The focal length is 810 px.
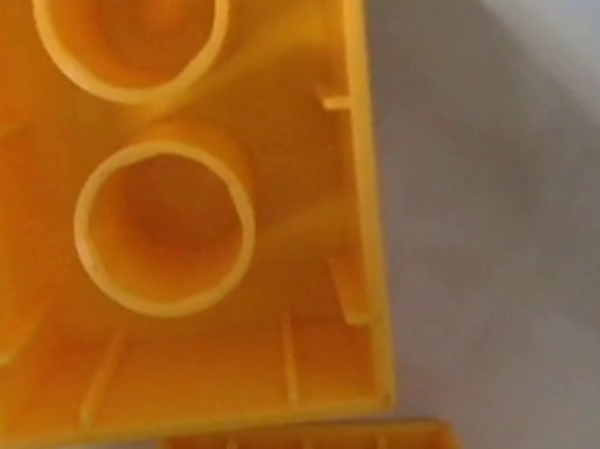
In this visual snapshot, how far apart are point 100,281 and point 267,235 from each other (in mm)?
22

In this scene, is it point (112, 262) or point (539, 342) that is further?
point (539, 342)

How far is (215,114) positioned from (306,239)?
0.048 feet

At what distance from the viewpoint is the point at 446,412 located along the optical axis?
0.09 meters

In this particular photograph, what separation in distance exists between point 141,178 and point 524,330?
0.04 m

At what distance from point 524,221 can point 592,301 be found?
12mm

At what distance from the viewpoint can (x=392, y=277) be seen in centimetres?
8.4

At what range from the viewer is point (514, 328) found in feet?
0.28

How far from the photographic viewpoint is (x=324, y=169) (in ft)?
0.25

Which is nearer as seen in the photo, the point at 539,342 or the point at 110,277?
the point at 110,277

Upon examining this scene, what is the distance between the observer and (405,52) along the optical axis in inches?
3.11

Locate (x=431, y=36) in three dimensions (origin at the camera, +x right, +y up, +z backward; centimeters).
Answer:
(1.3, 1.8, -7.9)

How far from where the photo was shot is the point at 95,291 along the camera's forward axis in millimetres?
75

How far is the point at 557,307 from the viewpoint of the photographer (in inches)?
3.38

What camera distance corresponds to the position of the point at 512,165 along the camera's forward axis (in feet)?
0.27

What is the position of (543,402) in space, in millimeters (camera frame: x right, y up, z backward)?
(27, -20, -88)

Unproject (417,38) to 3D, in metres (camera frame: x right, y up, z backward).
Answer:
(0.011, 0.018, -0.079)

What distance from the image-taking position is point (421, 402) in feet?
0.29

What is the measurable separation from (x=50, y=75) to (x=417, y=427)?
50 mm

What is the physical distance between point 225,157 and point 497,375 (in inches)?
1.70

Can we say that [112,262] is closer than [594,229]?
Yes
